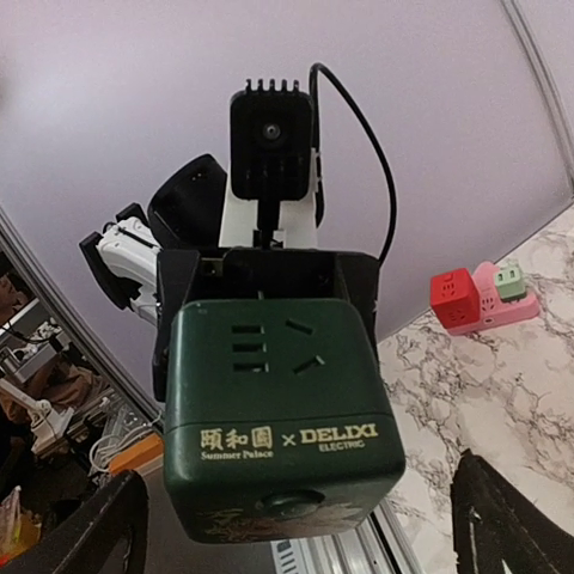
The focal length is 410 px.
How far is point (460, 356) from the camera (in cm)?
56.0
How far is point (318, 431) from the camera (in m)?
0.087
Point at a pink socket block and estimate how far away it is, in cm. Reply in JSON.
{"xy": [496, 313], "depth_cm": 54.9}
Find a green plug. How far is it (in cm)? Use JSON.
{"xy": [510, 280], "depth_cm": 51.5}
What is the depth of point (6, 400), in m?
1.130
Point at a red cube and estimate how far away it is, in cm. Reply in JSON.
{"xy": [455, 298], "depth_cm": 54.0}
